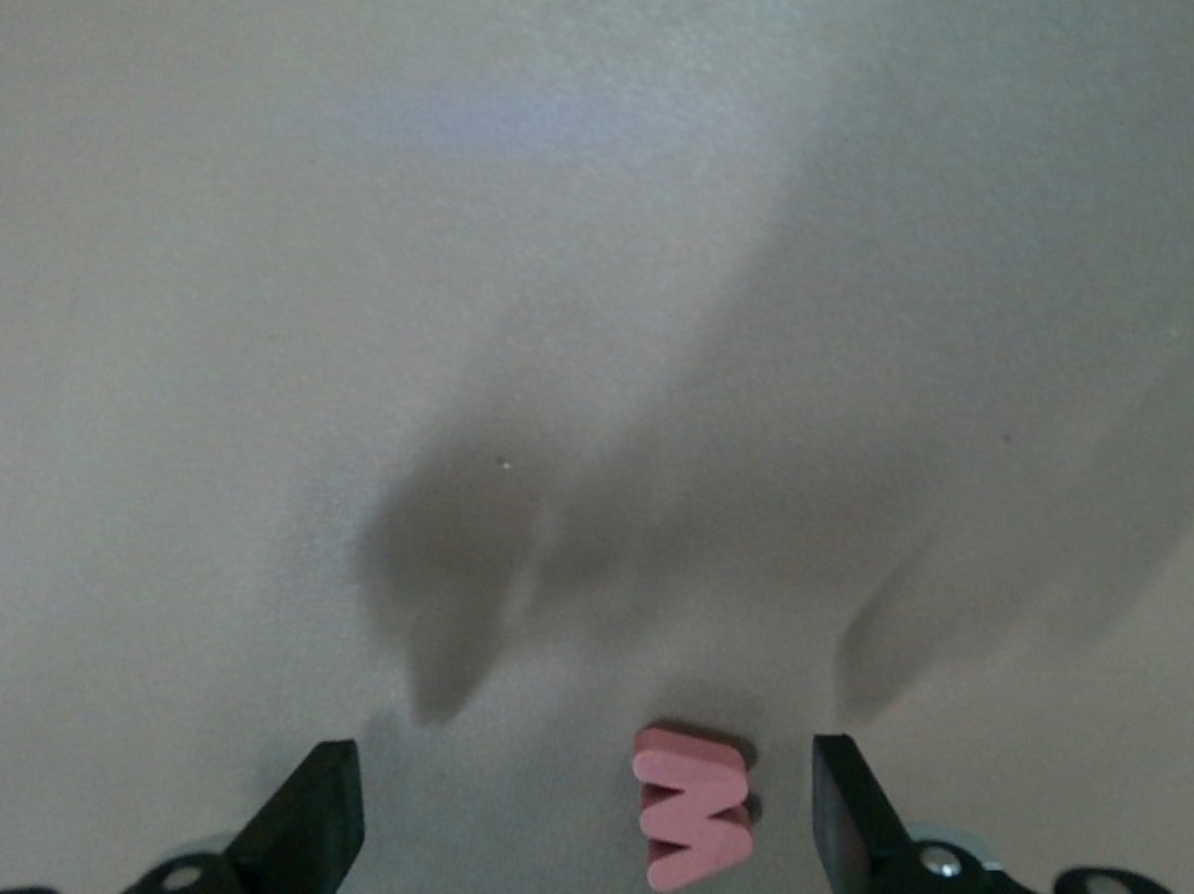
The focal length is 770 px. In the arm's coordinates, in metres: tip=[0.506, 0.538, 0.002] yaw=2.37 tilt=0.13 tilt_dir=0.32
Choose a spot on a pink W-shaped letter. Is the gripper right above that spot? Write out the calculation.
Pink W-shaped letter: pixel (693, 809)
Spot straight below the gripper: (590, 736)
Error right in the picture ≈ 0.022 m
Error up in the picture ≈ -0.012 m
Picture right, in the arm's axes = (cos(yaw), sin(yaw)) = (cos(2.37), sin(2.37)) = (-0.717, 0.697)
Picture up, in the arm's axes = (-sin(yaw), cos(yaw)) = (-0.697, -0.717)
Move = error right × picture right + error up × picture up = 0.022 × (-0.717, 0.697) + (-0.012) × (-0.697, -0.717) = (-0.007, 0.024) m
New position = tip + move = (0.506, 0.538) + (-0.007, 0.024) = (0.499, 0.562) m
Distance to move = √((-0.007)² + 0.024²) = 0.025 m
Lined up (within 0.02 m)? 0.025 ≥ 0.02, so no
